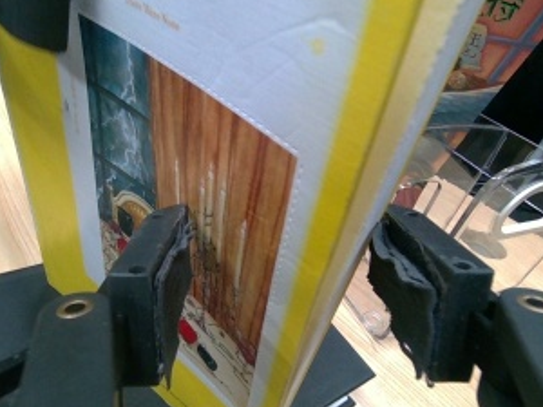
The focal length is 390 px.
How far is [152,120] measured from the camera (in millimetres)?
109

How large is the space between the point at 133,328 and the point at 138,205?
0.069m

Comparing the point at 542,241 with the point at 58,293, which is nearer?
the point at 58,293

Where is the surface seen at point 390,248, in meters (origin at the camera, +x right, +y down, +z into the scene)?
(0.027, 0.010, 0.091)

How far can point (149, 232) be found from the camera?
83 millimetres

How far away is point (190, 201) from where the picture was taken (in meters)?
0.104

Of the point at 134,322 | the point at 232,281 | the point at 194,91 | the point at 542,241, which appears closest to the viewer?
the point at 134,322

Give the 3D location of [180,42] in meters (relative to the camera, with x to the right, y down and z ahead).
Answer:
(-0.022, -0.038, 0.092)

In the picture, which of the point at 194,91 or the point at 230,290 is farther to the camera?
the point at 230,290

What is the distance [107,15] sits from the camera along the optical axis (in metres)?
0.101

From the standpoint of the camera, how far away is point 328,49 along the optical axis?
0.239 feet

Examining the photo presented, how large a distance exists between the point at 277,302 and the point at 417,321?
41 mm

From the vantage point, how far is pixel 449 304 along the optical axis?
7.2 cm

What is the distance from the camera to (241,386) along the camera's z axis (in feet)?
0.458

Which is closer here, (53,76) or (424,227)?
(424,227)

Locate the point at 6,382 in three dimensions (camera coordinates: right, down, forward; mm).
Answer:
(-42, 29, 60)

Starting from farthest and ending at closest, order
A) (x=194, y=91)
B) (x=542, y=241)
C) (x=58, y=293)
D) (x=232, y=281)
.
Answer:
(x=542, y=241) > (x=58, y=293) > (x=232, y=281) > (x=194, y=91)

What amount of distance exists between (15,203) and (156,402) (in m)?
0.219

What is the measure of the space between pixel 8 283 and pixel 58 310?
178 mm

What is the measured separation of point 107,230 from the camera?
0.498 ft

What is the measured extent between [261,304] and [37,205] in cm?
13.1

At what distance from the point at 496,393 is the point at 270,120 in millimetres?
66

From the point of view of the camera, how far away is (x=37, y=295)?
201 mm
